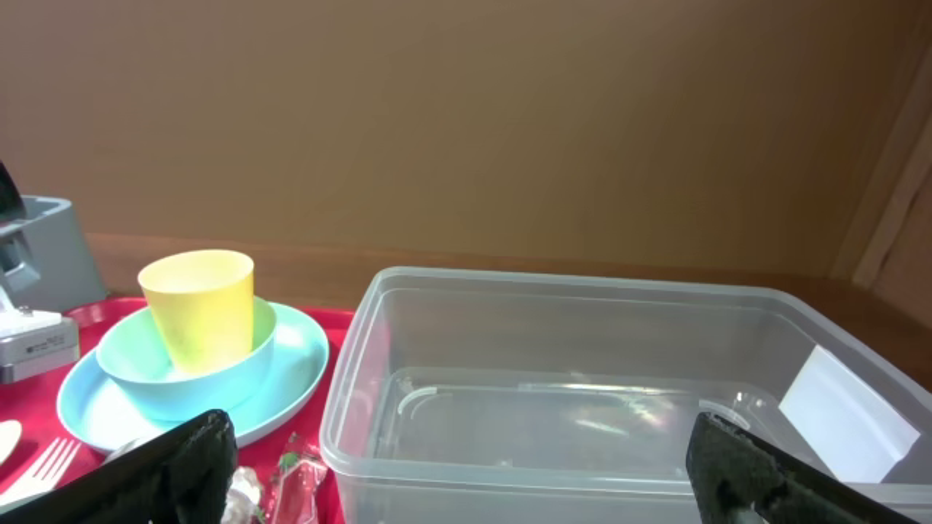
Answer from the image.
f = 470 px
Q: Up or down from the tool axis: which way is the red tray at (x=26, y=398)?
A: Down.
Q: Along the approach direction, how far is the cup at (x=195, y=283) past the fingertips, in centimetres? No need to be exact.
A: Around 23 centimetres.
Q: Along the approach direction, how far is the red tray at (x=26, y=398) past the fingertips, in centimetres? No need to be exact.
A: Around 19 centimetres.
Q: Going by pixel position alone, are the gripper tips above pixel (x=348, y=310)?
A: No.
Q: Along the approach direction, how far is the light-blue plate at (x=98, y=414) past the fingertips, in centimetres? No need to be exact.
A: Around 18 centimetres.
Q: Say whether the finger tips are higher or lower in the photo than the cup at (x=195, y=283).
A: Lower.
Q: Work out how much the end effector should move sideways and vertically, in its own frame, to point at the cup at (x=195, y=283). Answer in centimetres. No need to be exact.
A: Left: 19 centimetres and down: 8 centimetres.
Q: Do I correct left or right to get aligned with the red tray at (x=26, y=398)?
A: Left.
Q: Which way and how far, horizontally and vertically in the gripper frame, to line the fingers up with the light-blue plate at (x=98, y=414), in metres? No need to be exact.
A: Left: 0.25 metres and down: 0.16 metres.
